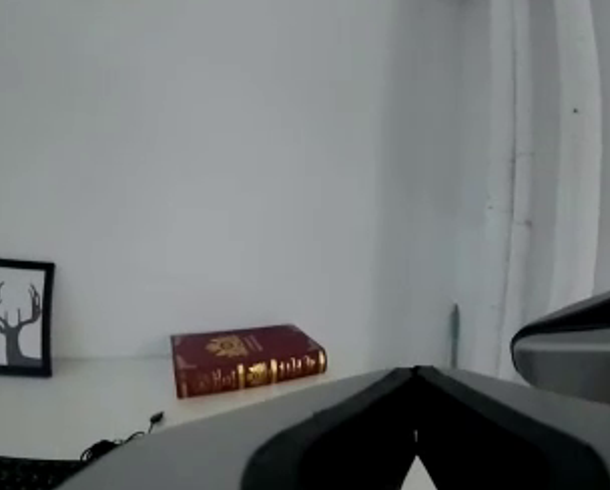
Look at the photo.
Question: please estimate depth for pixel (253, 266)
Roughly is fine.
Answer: 71 cm

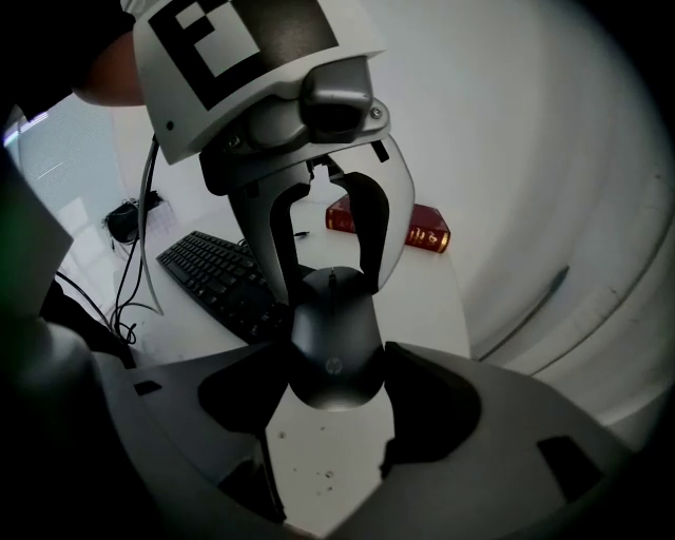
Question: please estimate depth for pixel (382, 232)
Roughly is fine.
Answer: 10 cm

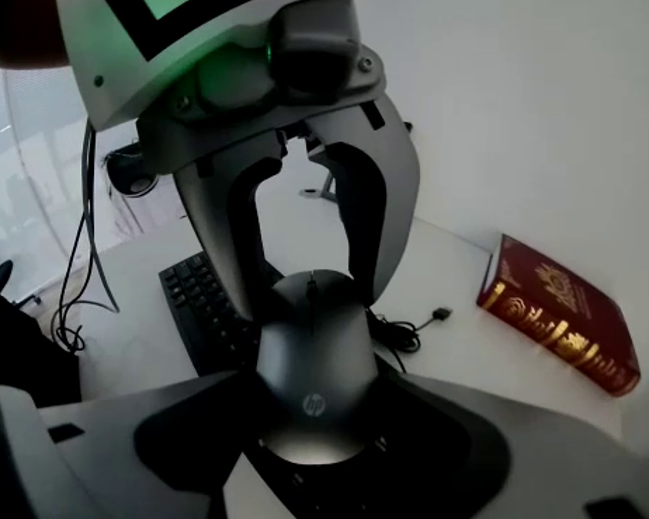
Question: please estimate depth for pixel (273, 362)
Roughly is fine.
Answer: 10 cm

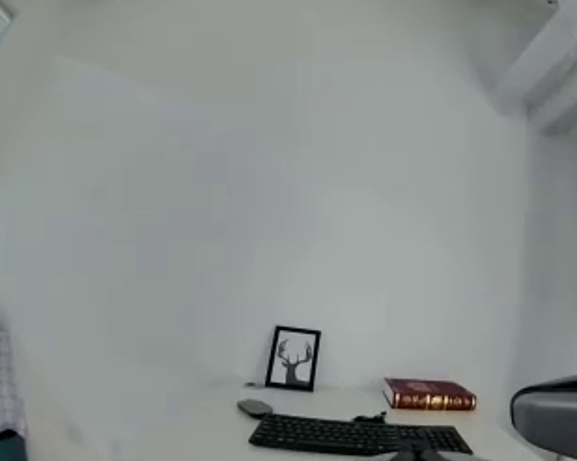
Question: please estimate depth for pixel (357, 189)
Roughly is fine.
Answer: 100 cm

